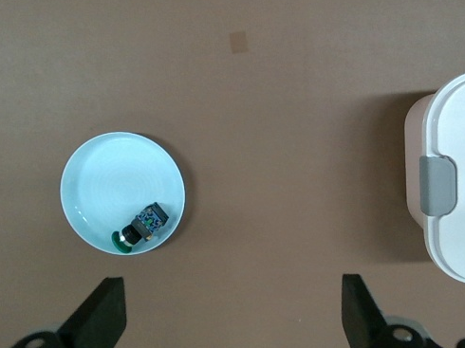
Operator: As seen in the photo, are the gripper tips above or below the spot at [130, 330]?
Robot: Above
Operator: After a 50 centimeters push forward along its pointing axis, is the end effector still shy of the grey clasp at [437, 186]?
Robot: Nope
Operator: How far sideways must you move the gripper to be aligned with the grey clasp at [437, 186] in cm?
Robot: right by 20.1
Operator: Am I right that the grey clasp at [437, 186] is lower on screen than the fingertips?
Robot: Nope
